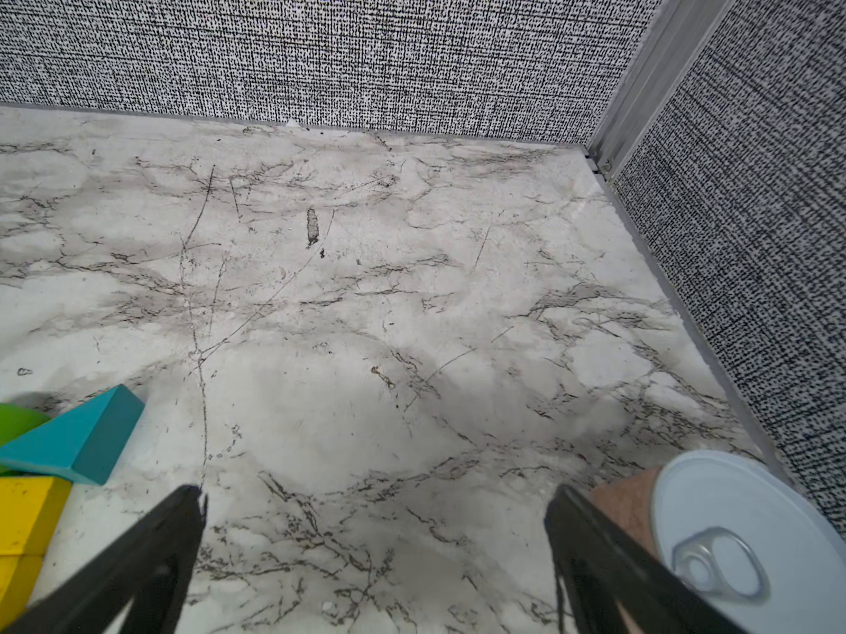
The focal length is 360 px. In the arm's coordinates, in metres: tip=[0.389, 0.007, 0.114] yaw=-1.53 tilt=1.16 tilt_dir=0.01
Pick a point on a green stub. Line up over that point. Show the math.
Green stub: pixel (3, 421)
Going straight down, the gripper lands at: (363, 563)
Gap right in the image: about -0.187 m
Gap up in the image: about 0.052 m
Image right, in the arm's axes = (cos(yaw), sin(yaw)) = (cos(-1.53), sin(-1.53)) = (0.041, -0.999)
Image up, in the arm's axes = (-sin(yaw), cos(yaw)) = (0.999, 0.041)
Move = gap right * image right + gap up * image up = -0.187 * (0.041, -0.999) + 0.052 * (0.999, 0.041) = (0.044, 0.189) m
New position = tip + move = (0.389, 0.007) + (0.044, 0.189) = (0.433, 0.196) m
Length of the move = sqrt(0.044^2 + 0.189^2) = 0.194 m
Lined up before the move (within 0.02 m)? 0.194 >= 0.02, so no
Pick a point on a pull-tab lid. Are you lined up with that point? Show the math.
Pull-tab lid: pixel (746, 542)
Going straight down, the gripper lands at: (363, 563)
Gap right in the image: about 0.138 m
Gap up in the image: about 0.000 m
Image right, in the arm's axes = (cos(yaw), sin(yaw)) = (cos(-1.53), sin(-1.53)) = (0.041, -0.999)
Image up, in the arm's axes = (-sin(yaw), cos(yaw)) = (0.999, 0.041)
Move = gap right * image right + gap up * image up = 0.138 * (0.041, -0.999) + 0.000 * (0.999, 0.041) = (0.006, -0.138) m
New position = tip + move = (0.389, 0.007) + (0.006, -0.138) = (0.395, -0.131) m
Length of the move = sqrt(0.006^2 + (-0.138)^2) = 0.138 m
Lined up (within 0.02 m)? 0.138 >= 0.02, so no
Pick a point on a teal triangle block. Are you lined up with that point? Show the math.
Teal triangle block: pixel (73, 447)
Going straight down, the gripper lands at: (363, 563)
Gap right in the image: about -0.140 m
Gap up in the image: about 0.038 m
Image right, in the arm's axes = (cos(yaw), sin(yaw)) = (cos(-1.53), sin(-1.53)) = (0.041, -0.999)
Image up, in the arm's axes = (-sin(yaw), cos(yaw)) = (0.999, 0.041)
Move = gap right * image right + gap up * image up = -0.140 * (0.041, -0.999) + 0.038 * (0.999, 0.041) = (0.032, 0.141) m
New position = tip + move = (0.389, 0.007) + (0.032, 0.141) = (0.421, 0.148) m
Length of the move = sqrt(0.032^2 + 0.141^2) = 0.145 m
Lined up (within 0.02 m)? 0.145 >= 0.02, so no
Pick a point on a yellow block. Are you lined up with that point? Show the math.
Yellow block: pixel (10, 529)
Going straight down, the gripper lands at: (363, 563)
Gap right in the image: about -0.160 m
Gap up in the image: about 0.009 m
Image right, in the arm's axes = (cos(yaw), sin(yaw)) = (cos(-1.53), sin(-1.53)) = (0.041, -0.999)
Image up, in the arm's axes = (-sin(yaw), cos(yaw)) = (0.999, 0.041)
Move = gap right * image right + gap up * image up = -0.160 * (0.041, -0.999) + 0.009 * (0.999, 0.041) = (0.002, 0.160) m
New position = tip + move = (0.389, 0.007) + (0.002, 0.160) = (0.391, 0.167) m
Length of the move = sqrt(0.002^2 + 0.160^2) = 0.160 m
Lined up (within 0.02 m)? 0.160 >= 0.02, so no
